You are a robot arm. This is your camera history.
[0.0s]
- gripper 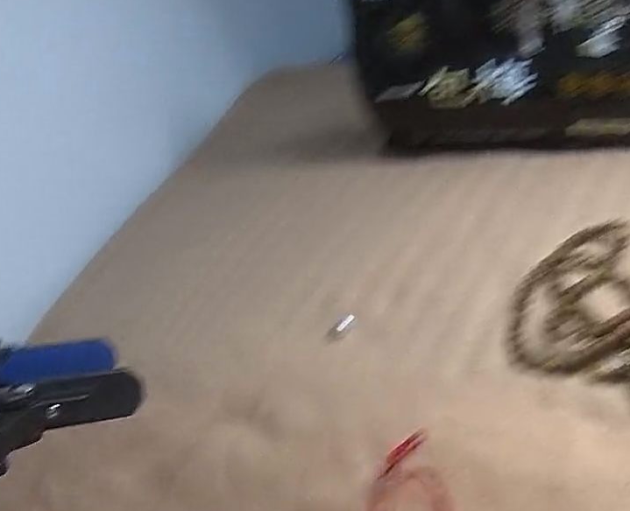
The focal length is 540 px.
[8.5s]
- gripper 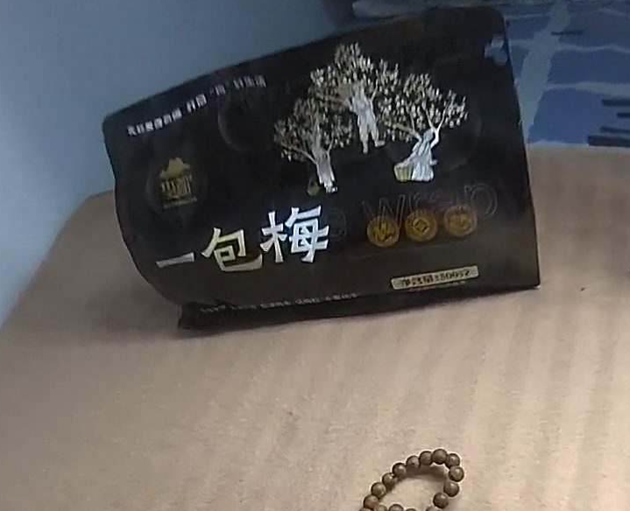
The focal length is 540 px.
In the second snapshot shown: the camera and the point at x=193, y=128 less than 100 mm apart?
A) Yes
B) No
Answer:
B) No
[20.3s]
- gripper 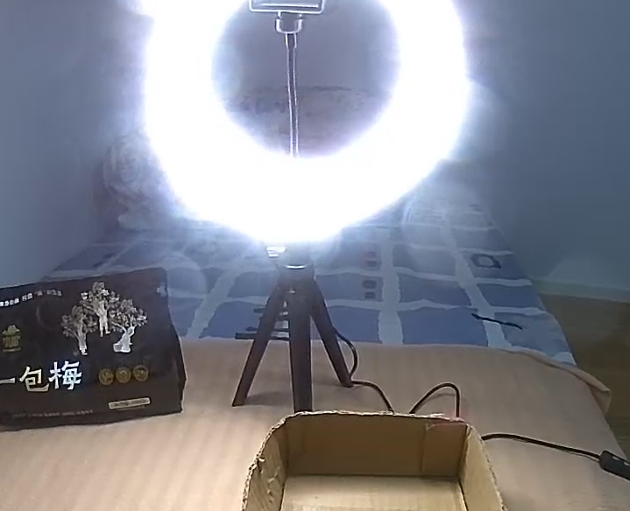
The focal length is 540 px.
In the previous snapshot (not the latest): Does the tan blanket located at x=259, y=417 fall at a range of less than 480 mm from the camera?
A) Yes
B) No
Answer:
A) Yes
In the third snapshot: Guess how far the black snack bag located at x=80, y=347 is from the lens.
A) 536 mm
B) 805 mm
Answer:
A) 536 mm
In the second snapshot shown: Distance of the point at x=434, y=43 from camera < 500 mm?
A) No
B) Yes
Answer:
B) Yes
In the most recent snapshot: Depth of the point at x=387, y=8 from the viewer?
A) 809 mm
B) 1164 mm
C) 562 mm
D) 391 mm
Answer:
D) 391 mm
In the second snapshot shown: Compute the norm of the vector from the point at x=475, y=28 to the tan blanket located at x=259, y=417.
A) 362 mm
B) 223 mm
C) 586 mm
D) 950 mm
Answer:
B) 223 mm
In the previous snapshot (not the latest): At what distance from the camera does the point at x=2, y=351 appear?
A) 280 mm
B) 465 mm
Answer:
B) 465 mm
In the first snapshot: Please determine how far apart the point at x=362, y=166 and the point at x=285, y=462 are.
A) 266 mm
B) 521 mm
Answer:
A) 266 mm
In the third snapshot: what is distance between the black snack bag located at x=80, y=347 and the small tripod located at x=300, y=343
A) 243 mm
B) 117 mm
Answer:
A) 243 mm
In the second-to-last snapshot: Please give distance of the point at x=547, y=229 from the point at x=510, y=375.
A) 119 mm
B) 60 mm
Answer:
A) 119 mm
